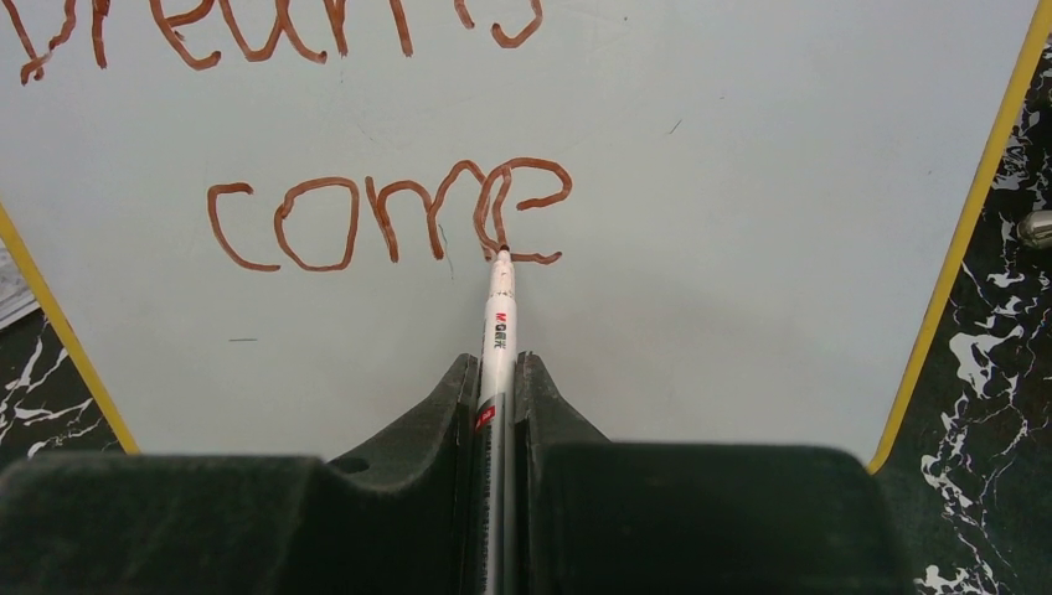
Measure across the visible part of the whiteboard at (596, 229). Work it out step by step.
True size ≈ 33.8 cm
Edge pixels: (16, 229), (953, 229)
Apparent size = 953 - 16 = 937 px
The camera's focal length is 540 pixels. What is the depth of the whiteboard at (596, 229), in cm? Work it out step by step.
Depth = focal length · true size / apparent size = 540 · 33.8 / 937 = 19.5 cm
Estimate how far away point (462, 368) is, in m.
0.128
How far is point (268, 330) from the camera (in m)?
0.207
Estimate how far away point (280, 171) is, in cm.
18.0
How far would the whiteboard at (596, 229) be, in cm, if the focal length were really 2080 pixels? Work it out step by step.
Depth = focal length · true size / apparent size = 2080 · 33.8 / 937 = 75.0 cm
